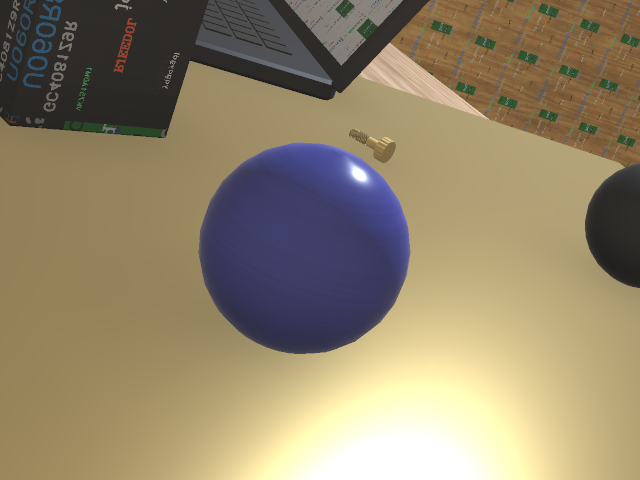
From this vantage point, how far off is the ball seen at (304,248)? Answer in a sentence.
The camera is separated from the ball seen at (304,248) by 231 millimeters.
i need the depth for the bolt seen at (379,148)
Answer in a sentence.
The scene depth at the bolt seen at (379,148) is 469 millimeters.
Please tell me the depth of point (629,209) as seen from the camera. Answer in a sentence.
The scene depth at point (629,209) is 406 millimeters.
I need to know: is point (310,343) over 480 millimeters from the camera?
No
What depth would a depth sensor at the camera report for point (331,196)? Answer in a sentence.
The camera sees point (331,196) at a depth of 236 millimeters.
How far would I have to move to get from the bolt seen at (379,148) to the ball seen at (304,248) in a straight line? Answer in a sentence.
The distance of the bolt seen at (379,148) from the ball seen at (304,248) is about 244 millimeters.
Tell me which of point (357,135) and point (346,224) sits nearer to the lens. Answer in a sentence.
Checking point (357,135) against point (346,224), the one with less depth is point (346,224).
Between point (482,82) and point (346,224), how far is it? Answer in a sentence.
The 3D distance between point (346,224) and point (482,82) comes to 3654 millimeters.
